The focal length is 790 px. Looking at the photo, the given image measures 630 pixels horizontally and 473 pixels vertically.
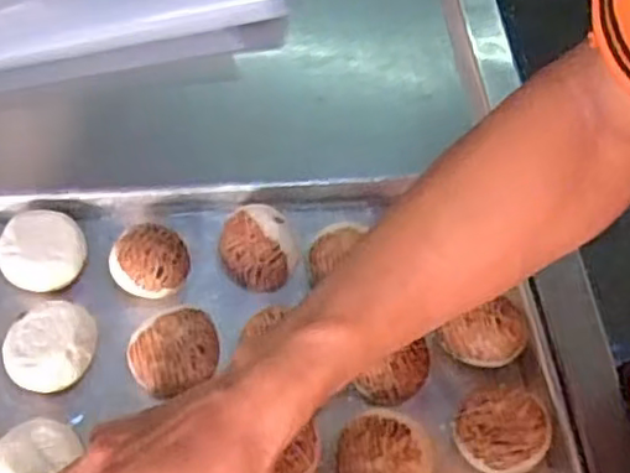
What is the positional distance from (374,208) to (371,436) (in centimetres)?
20.1

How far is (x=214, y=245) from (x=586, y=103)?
11.24 inches

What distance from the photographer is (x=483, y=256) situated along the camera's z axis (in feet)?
1.288

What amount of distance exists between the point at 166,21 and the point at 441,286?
0.417m

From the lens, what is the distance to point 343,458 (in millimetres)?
477

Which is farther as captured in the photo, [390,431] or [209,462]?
[390,431]

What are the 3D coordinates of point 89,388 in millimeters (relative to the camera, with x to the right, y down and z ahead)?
(-151, 101, 518)

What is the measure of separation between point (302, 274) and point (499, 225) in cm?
21.6

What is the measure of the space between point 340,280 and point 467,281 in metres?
0.062

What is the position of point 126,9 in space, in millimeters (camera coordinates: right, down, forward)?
(-169, -203, 694)

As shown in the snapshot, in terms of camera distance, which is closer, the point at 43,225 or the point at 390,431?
the point at 390,431

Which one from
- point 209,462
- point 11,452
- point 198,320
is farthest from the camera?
point 198,320

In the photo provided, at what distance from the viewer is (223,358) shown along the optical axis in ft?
1.770

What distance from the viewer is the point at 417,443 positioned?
460 millimetres

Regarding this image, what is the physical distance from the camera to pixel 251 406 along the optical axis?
37.5 cm

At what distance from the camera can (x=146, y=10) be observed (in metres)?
0.692

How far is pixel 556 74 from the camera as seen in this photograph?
391 millimetres

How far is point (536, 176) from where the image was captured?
1.271ft

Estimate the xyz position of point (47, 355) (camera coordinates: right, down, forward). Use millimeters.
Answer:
(-168, 75, 485)

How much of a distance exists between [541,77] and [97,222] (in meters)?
0.329

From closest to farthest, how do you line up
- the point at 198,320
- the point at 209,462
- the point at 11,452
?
the point at 209,462
the point at 11,452
the point at 198,320

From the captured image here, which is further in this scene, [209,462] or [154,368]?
[154,368]

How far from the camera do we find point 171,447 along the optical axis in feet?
1.219
